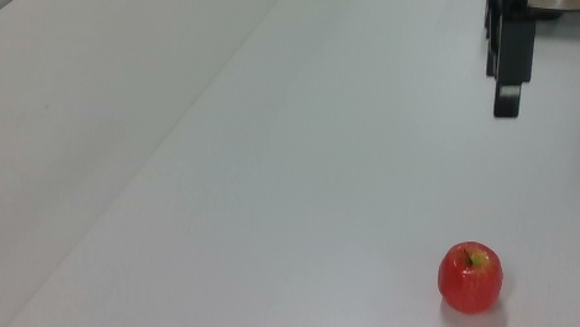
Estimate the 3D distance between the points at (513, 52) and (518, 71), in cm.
2.2
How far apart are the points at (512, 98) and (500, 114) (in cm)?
1.9
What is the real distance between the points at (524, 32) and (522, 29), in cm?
0.4
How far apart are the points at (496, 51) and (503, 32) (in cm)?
3.9
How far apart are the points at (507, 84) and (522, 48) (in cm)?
4.2
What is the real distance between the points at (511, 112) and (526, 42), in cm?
7.4
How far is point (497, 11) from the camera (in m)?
0.677
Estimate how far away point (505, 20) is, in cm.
62.9
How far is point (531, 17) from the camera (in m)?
0.625
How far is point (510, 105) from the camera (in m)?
0.674
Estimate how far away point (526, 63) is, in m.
0.636
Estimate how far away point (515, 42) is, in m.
0.640
